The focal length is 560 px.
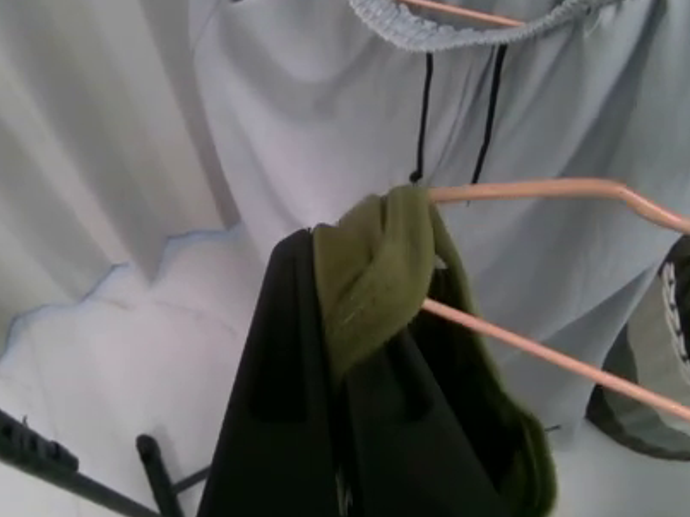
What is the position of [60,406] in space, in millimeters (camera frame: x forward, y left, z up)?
(1184, 645, -339)

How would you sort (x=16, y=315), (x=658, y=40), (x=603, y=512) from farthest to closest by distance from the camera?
(x=16, y=315)
(x=603, y=512)
(x=658, y=40)

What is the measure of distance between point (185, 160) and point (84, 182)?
230mm

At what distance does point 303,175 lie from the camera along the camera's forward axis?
22.99 inches

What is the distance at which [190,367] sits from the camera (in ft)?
4.049

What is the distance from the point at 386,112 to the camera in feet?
1.565

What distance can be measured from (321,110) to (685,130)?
0.287 m

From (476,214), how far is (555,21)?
193 mm

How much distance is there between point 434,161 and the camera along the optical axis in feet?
1.554

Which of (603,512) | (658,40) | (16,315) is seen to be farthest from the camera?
(16,315)

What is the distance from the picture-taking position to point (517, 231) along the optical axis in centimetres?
48.9

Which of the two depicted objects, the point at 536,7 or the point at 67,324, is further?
the point at 67,324

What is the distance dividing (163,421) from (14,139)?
0.651 m

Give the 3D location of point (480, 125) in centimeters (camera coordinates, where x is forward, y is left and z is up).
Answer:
(42.5, -9.7, 9.7)

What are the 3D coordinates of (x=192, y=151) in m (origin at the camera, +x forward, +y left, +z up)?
(1.165, 0.327, 0.229)

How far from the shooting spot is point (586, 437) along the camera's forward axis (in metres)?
1.133

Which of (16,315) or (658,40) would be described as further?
(16,315)

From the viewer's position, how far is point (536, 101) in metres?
0.390

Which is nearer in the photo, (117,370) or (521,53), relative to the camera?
(521,53)

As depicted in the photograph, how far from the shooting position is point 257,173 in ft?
2.007

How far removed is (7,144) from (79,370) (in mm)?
553

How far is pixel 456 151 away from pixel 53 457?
554 millimetres

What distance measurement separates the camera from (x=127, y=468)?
1108mm
